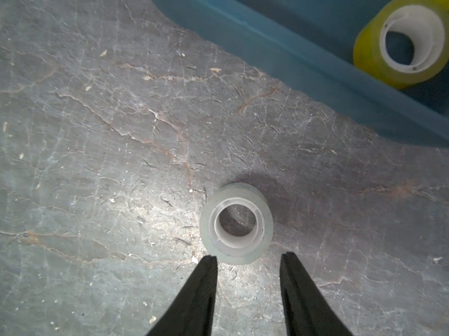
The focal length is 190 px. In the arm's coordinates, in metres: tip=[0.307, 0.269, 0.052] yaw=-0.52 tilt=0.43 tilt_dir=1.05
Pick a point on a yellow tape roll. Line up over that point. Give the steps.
Yellow tape roll: at (414, 18)
Spot straight below the gripper: (250, 248)
Offset right in the image ≈ 0.099 m
Offset up in the image ≈ 0.134 m
Image right, in the arm's axes = (cos(yaw), sin(yaw)) = (cos(-0.52), sin(-0.52)) = (0.868, -0.497)
Image up, in the arm's axes = (-sin(yaw), cos(yaw)) = (0.497, 0.868)
Move = offset right × image right + offset up × image up = 0.099 × (0.868, -0.497) + 0.134 × (0.497, 0.868) = (0.153, 0.067) m
Goal = tip + move = (0.307, 0.269) + (0.153, 0.067) = (0.460, 0.336) m
Length of the move = √(0.153² + 0.067²) = 0.167 m
Lined up to begin with (within 0.02 m)? 0.167 ≥ 0.02, so no
